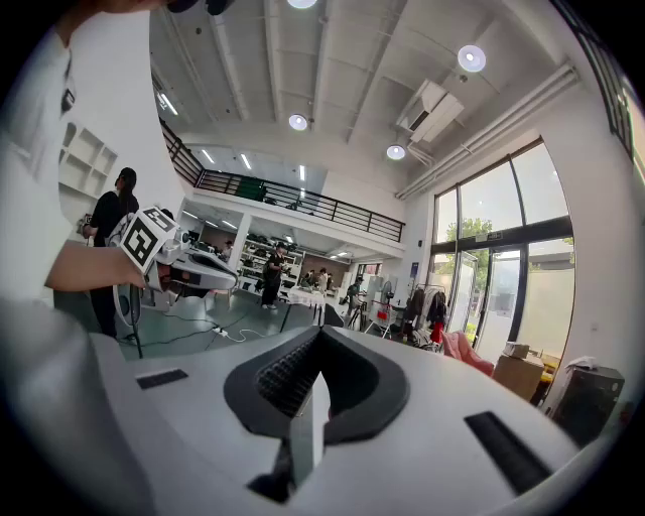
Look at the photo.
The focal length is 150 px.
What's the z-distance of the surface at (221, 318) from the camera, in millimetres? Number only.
2229
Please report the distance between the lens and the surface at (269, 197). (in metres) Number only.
4.971
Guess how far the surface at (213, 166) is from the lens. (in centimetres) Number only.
691.2
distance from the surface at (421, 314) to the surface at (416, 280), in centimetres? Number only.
101.9
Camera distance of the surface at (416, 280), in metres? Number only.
3.915
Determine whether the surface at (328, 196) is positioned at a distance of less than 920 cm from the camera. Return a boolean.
true
